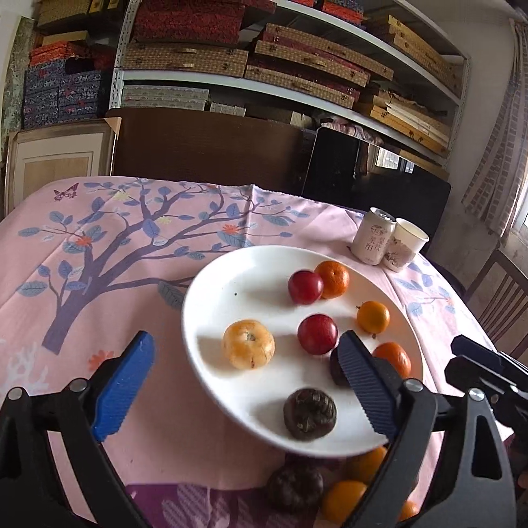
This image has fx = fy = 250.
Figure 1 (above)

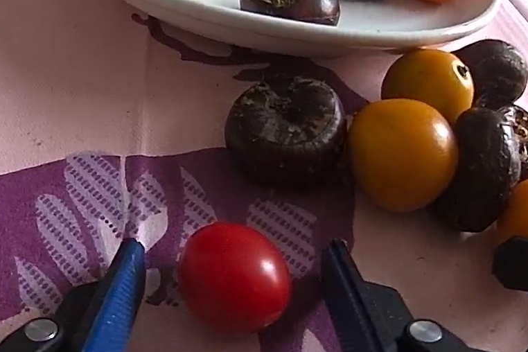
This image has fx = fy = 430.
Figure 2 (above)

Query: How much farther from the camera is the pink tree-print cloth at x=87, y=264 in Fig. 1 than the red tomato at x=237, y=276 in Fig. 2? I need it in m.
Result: 0.165 m
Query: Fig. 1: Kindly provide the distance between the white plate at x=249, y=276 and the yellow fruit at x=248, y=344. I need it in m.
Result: 0.117 m
